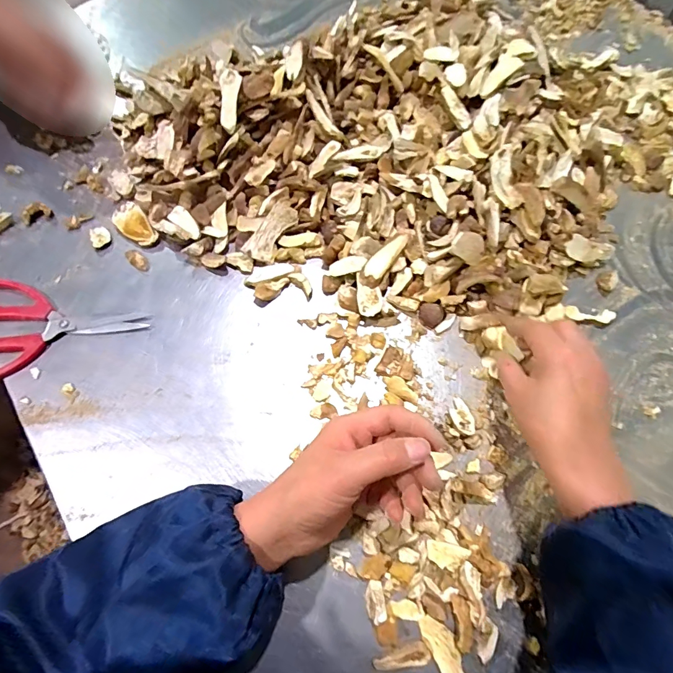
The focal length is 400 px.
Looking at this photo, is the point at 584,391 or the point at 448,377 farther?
the point at 448,377

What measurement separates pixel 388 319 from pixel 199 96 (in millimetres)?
322

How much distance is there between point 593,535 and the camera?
0.232 metres

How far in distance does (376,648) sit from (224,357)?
0.862ft

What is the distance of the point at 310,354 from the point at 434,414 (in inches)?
5.04

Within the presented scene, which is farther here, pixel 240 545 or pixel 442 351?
pixel 442 351

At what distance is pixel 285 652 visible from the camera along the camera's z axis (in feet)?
0.938

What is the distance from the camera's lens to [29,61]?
40.5 centimetres

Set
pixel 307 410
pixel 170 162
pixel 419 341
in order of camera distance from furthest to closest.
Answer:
pixel 170 162
pixel 419 341
pixel 307 410

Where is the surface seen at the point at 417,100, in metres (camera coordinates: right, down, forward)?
(0.097, -0.283, 0.475)

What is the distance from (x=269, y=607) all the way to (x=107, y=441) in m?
0.196

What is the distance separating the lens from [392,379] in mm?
366

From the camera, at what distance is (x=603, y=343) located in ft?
1.327

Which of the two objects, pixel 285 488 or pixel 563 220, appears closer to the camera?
pixel 285 488

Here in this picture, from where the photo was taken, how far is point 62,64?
441 mm

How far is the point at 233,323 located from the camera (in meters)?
0.389

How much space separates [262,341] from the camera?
385mm

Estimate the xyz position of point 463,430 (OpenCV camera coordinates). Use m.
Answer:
(0.112, 0.083, 0.351)

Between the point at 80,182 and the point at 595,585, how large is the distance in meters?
0.597

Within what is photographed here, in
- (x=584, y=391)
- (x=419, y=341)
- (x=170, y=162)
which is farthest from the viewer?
(x=170, y=162)

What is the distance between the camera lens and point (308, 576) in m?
0.304

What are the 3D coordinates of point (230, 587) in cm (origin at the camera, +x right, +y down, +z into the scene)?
(-6.2, 14.7, 23.1)

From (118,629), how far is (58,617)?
45mm
